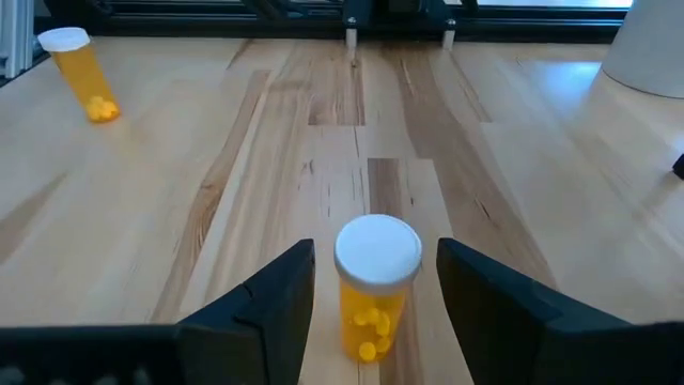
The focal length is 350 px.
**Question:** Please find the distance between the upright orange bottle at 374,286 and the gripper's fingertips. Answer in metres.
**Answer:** 0.016 metres.

